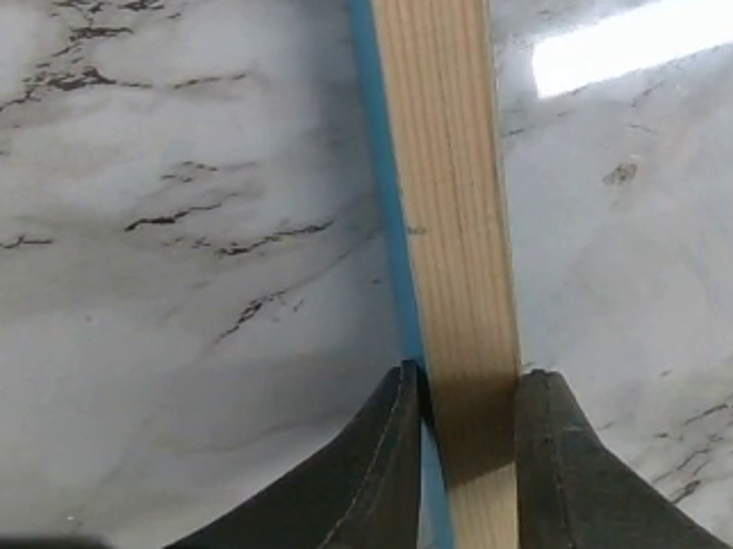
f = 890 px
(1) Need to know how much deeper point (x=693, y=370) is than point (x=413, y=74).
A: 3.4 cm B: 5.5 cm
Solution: B
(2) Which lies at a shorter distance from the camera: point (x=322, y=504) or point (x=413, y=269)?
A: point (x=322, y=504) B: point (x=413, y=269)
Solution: A
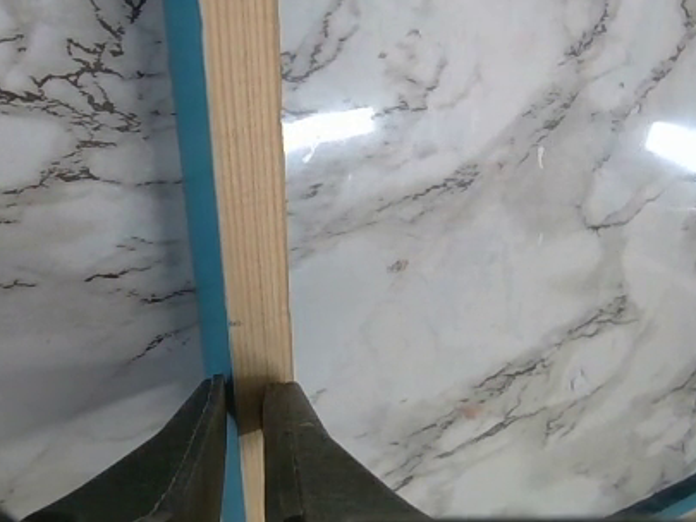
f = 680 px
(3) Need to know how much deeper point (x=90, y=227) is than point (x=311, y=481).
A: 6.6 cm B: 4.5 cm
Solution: B
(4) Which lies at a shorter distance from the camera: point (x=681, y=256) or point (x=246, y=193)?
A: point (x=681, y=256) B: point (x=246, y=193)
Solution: B
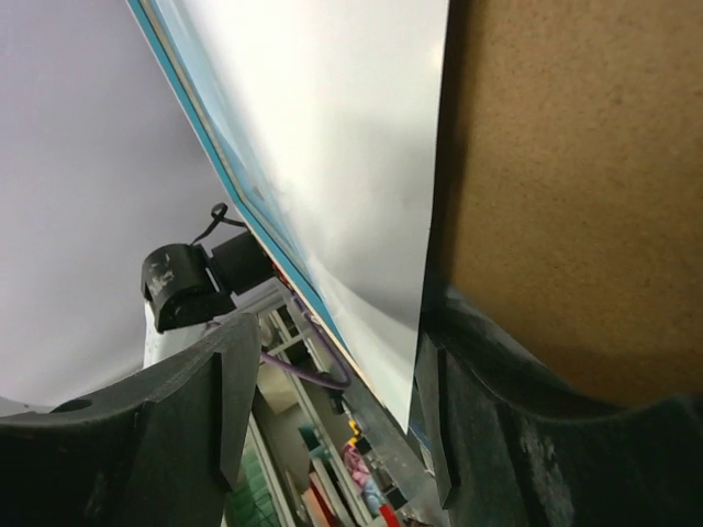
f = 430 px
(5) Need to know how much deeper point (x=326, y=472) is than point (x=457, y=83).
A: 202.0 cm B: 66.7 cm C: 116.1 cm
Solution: A
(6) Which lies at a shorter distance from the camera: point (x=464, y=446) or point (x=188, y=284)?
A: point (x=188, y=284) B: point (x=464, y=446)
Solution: B
